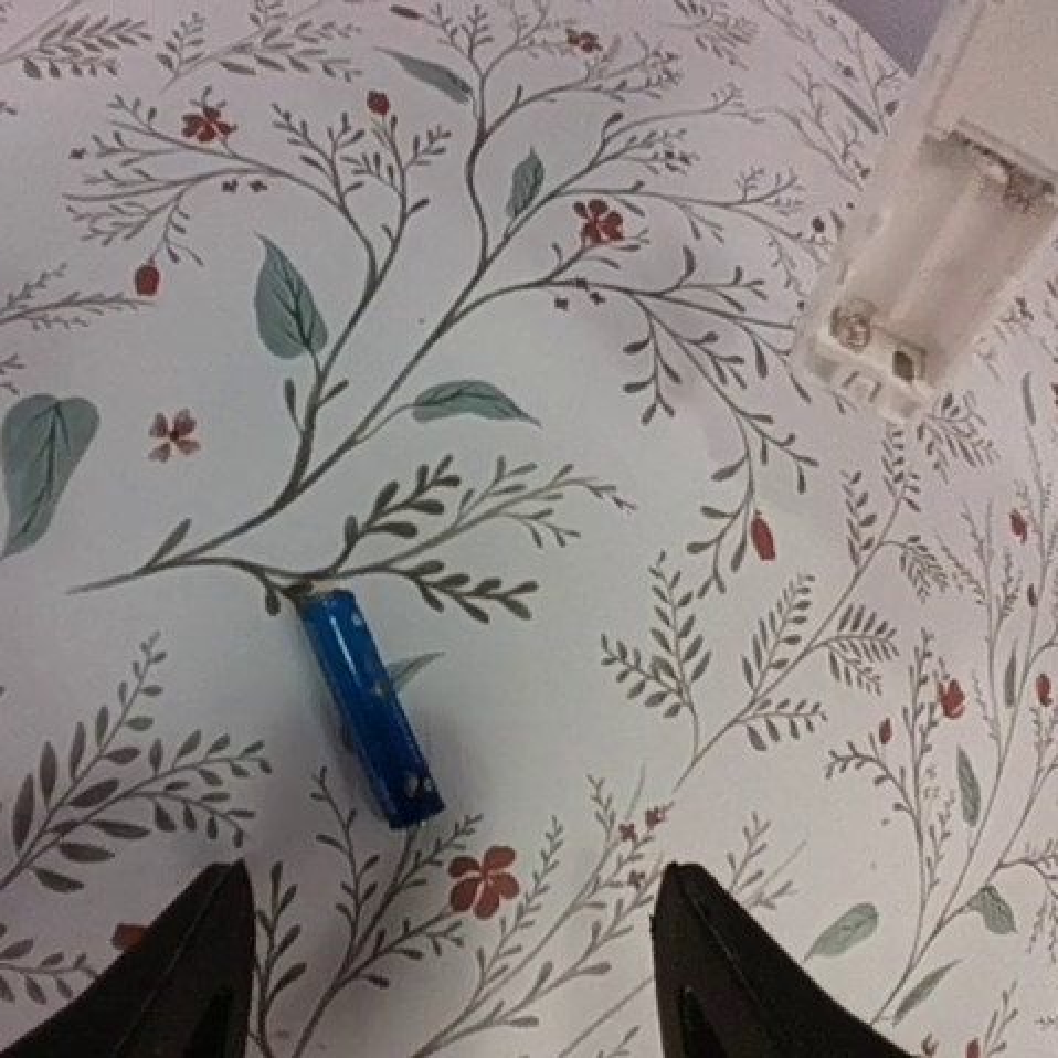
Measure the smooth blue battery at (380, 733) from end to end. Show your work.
True size ≈ 4.3 cm
Opposite edges: (320, 592), (418, 821)
Size in pixels = √((418 − 320)² + (821 − 592)²) = 249 px
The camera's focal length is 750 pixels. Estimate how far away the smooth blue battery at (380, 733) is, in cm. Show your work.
Distance = focal length × true size / size in pixels = 750 × 4.3 / 249 = 13.0 cm
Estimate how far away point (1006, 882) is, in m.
0.16
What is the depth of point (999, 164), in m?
0.08
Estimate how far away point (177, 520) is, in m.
0.13
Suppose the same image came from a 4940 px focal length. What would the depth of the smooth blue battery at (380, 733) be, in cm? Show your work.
Distance = focal length × true size / size in pixels = 4940 × 4.3 / 249 = 85.3 cm
